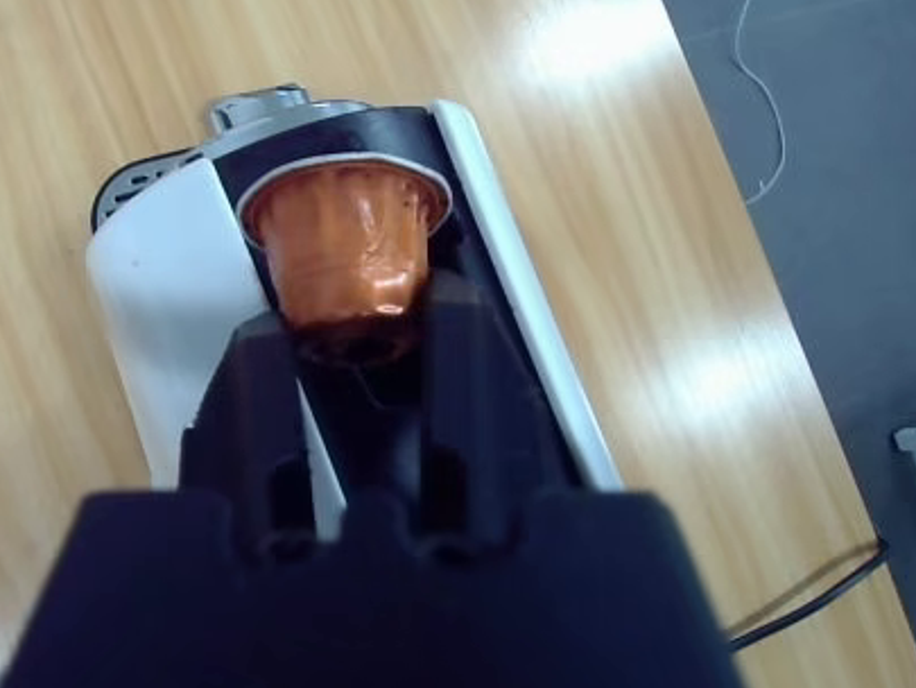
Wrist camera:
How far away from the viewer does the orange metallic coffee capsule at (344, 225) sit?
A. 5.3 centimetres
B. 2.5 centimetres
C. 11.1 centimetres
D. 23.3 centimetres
C

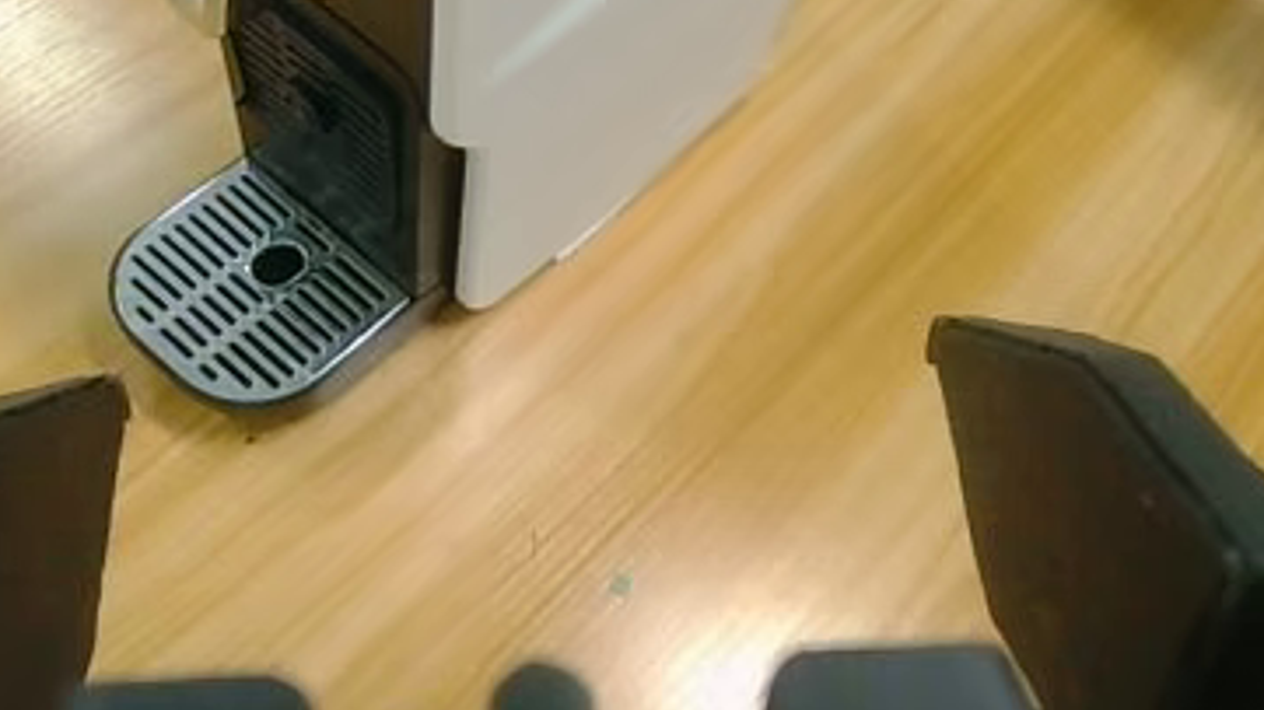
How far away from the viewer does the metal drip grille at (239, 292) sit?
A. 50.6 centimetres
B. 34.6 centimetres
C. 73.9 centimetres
B

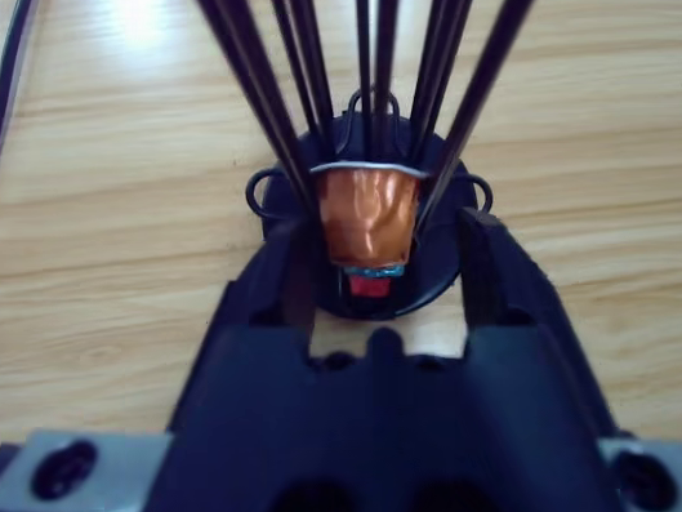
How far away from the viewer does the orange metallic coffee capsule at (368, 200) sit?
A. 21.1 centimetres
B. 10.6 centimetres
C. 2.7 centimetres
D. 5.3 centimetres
B

